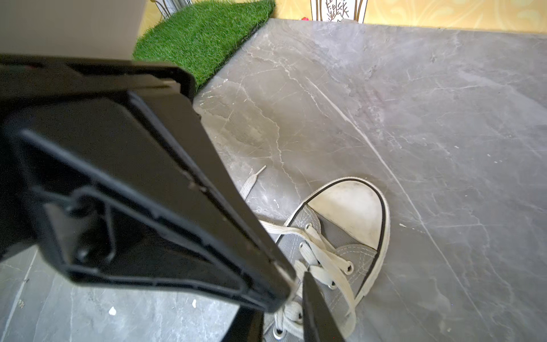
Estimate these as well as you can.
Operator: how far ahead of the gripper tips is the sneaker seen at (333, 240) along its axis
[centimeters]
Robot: 6.0 cm
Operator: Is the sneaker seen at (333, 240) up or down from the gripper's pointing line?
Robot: Down
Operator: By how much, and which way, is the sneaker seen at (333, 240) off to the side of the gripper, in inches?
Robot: Right: 1.8 in
